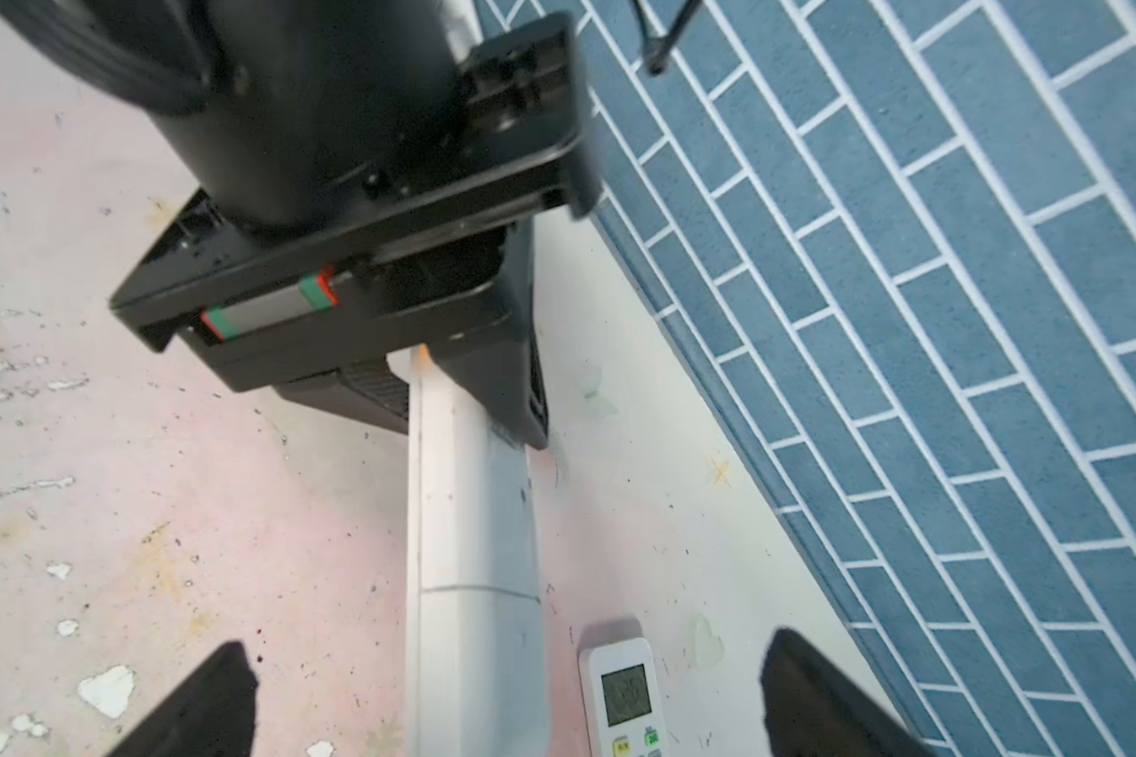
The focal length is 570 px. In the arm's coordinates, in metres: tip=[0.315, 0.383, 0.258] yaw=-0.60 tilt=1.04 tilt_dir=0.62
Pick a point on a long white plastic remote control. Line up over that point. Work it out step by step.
Long white plastic remote control: at (471, 580)
Where the gripper would land: (427, 665)
Gap right in the image ~ 0.008 m
Gap up in the image ~ 0.014 m
Image right, in the arm's axes = (cos(yaw), sin(yaw)) = (cos(-0.60), sin(-0.60)) = (0.825, -0.565)
Image up, in the arm's axes = (-sin(yaw), cos(yaw)) = (0.565, 0.825)
Move = gap right * image right + gap up * image up = 0.008 * (0.825, -0.565) + 0.014 * (0.565, 0.825) = (0.015, 0.007) m
Target = tip + move = (0.315, 0.383) + (0.015, 0.007) = (0.330, 0.390) m
Distance to move = sqrt(0.015**2 + 0.007**2) = 0.017 m
Lined up before the move (within 0.02 m)? 0.017 < 0.02, so yes
